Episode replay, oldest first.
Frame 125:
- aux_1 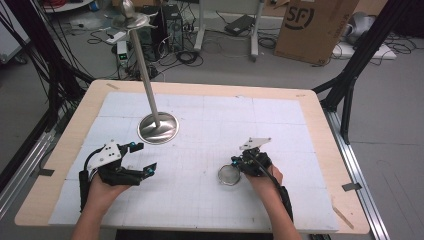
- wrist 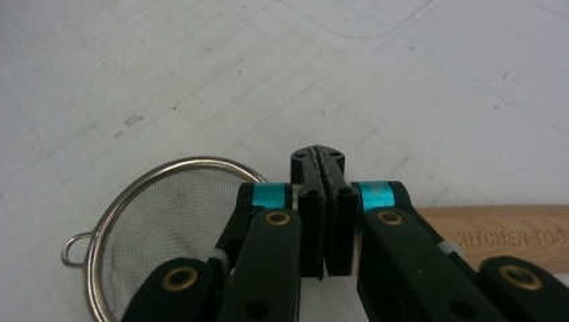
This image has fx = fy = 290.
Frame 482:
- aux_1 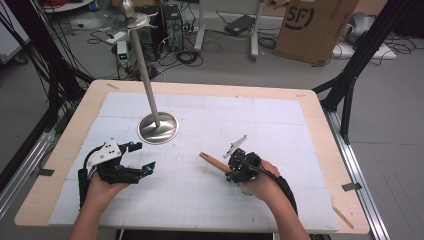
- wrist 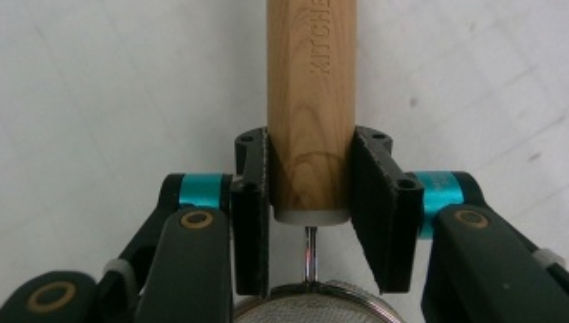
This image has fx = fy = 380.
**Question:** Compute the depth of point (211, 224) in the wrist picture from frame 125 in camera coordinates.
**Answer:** Relative to the camera, point (211, 224) in the wrist picture from frame 125 sits at a depth of 12.0 centimeters.

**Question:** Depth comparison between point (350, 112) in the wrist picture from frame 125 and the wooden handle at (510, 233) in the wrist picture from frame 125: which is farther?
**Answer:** From the camera's viewpoint, the farther of point (350, 112) in the wrist picture from frame 125 and the wooden handle at (510, 233) in the wrist picture from frame 125 is point (350, 112) in the wrist picture from frame 125.

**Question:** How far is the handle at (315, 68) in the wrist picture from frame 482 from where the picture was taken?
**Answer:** The camera is separated from the handle at (315, 68) in the wrist picture from frame 482 by 9.1 centimeters.

